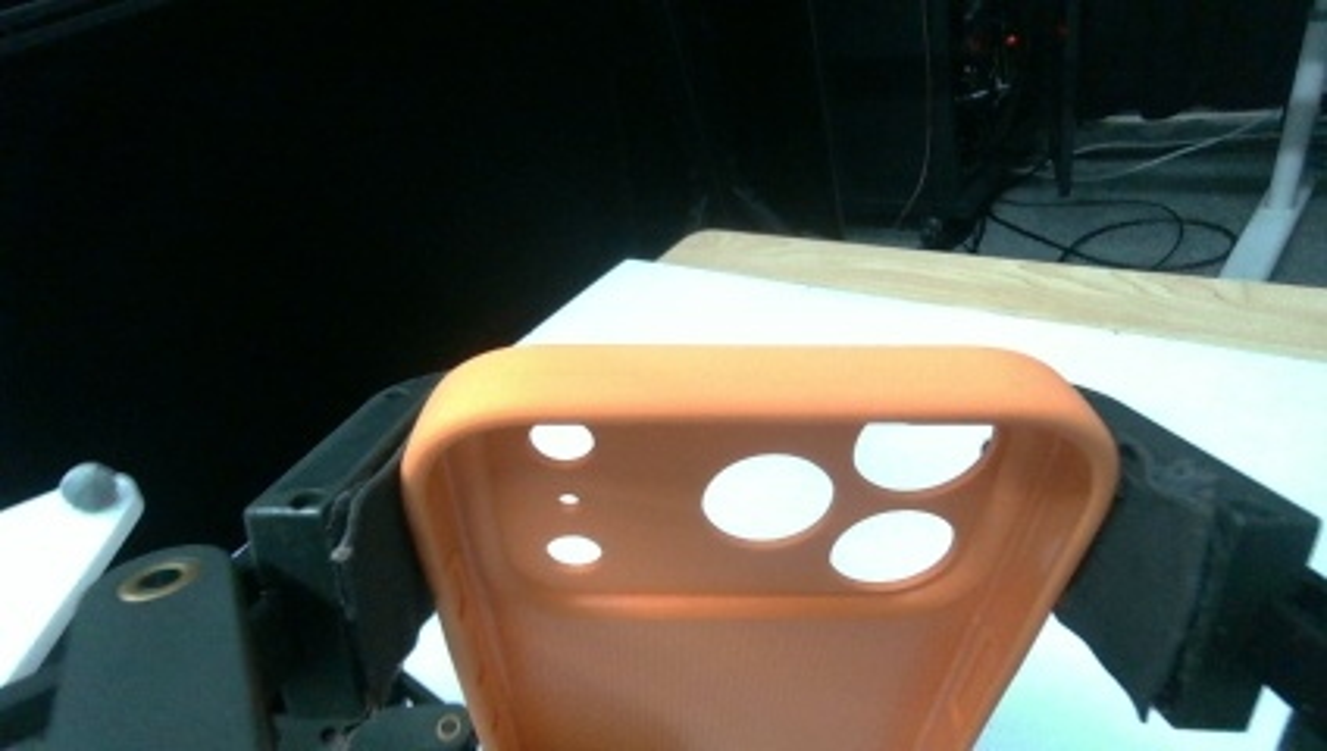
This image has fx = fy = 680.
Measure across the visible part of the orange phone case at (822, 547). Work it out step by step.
Physical span ≈ 7.6 cm
Endpoints: (417, 547), (1087, 547)
Span in the image = 1087 - 417 = 670 px
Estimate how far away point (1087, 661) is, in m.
0.246
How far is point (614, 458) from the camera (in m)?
0.079
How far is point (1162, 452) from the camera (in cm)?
7.2
